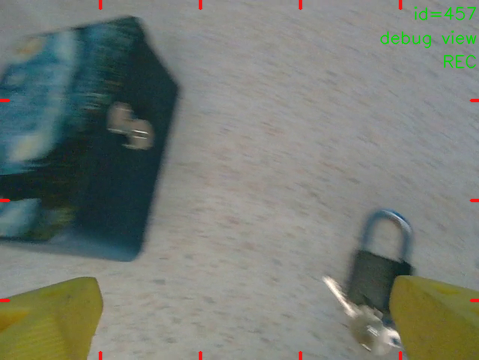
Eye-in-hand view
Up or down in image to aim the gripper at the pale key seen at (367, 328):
down
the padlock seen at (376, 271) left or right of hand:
right
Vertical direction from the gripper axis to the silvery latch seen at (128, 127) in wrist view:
up
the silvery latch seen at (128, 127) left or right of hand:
left
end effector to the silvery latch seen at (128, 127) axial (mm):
129
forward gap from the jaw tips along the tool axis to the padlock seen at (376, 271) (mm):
56
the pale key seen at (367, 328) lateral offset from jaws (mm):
right 68
